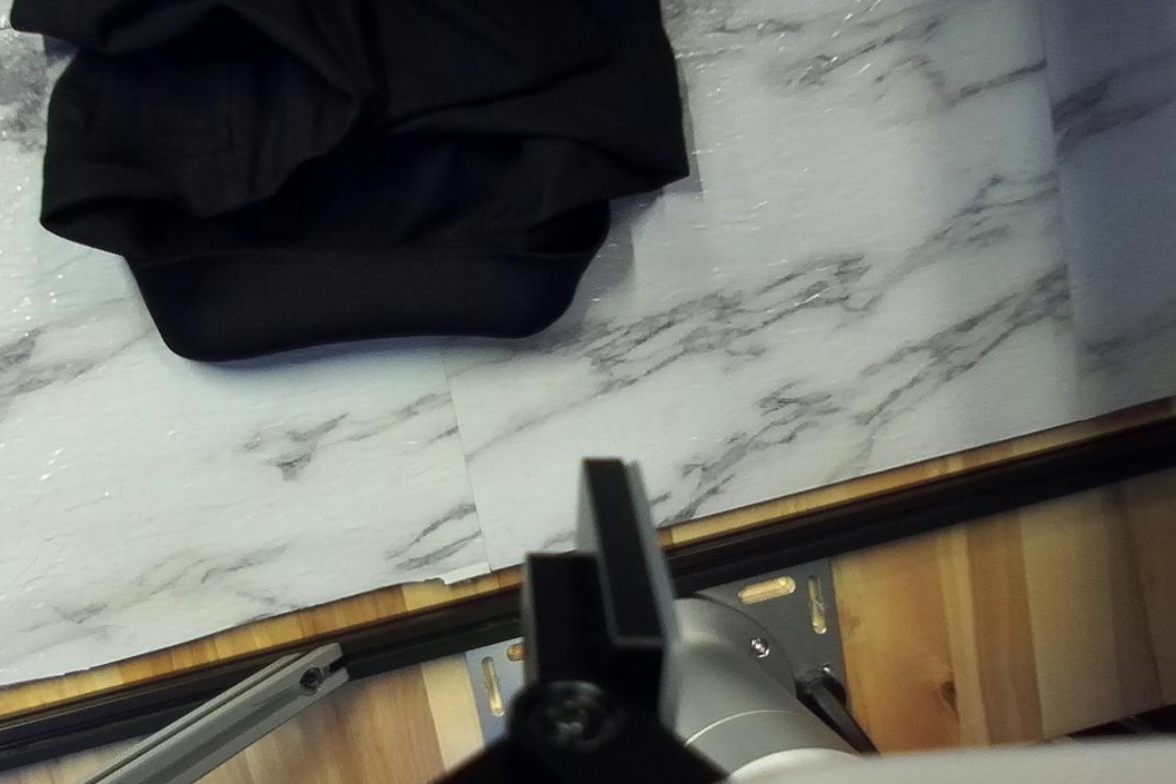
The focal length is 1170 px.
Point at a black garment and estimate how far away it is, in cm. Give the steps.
Pixel: (366, 98)
Edge pixels: (50, 120), (680, 120)
Span in the image = 680 - 50 = 630 px
Actual span: about 26.2 cm
Depth = focal length * actual span / span in the image = 1170 * 26.2 / 630 = 48.7 cm
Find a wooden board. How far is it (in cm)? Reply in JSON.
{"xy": [1040, 619], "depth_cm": 61.1}
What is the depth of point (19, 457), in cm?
51.1
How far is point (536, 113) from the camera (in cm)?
48.6
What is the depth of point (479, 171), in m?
0.502
